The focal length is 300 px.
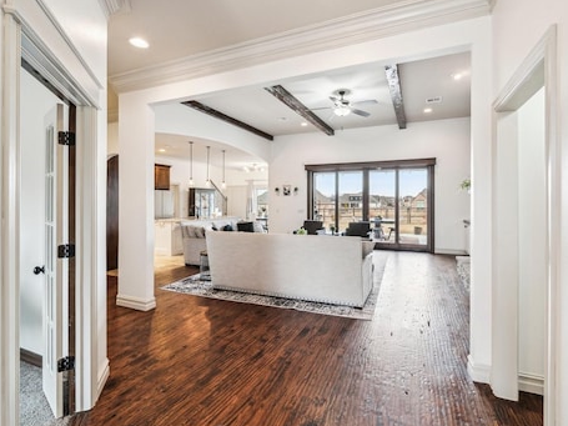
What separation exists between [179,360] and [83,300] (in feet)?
3.20

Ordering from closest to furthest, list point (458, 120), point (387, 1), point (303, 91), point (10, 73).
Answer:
point (10, 73)
point (387, 1)
point (303, 91)
point (458, 120)

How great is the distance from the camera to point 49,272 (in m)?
2.18

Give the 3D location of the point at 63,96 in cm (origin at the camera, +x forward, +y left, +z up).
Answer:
(189, 132, 71)

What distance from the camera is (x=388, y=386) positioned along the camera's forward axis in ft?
7.03

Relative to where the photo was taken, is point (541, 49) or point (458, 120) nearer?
point (541, 49)

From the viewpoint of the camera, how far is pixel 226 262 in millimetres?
4413

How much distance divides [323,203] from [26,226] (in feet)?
22.6

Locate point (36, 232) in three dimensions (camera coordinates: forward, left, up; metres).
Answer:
(2.46, 1.88, -0.15)

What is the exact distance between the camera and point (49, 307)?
7.24ft

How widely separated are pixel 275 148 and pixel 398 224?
13.5 ft

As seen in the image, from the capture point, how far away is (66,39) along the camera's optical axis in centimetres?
159

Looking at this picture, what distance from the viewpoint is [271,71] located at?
3.06 metres

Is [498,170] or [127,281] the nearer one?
[498,170]

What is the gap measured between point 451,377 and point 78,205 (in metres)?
2.89

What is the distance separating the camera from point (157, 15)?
2.64 metres

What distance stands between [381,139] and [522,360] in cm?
640

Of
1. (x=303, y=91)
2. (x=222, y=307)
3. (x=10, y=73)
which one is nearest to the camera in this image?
(x=10, y=73)

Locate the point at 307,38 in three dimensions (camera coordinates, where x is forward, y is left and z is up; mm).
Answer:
(2751, -240, 1648)

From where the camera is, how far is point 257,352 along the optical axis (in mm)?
2685

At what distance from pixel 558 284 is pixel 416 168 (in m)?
6.83

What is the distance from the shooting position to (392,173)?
306 inches

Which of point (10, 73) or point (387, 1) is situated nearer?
point (10, 73)
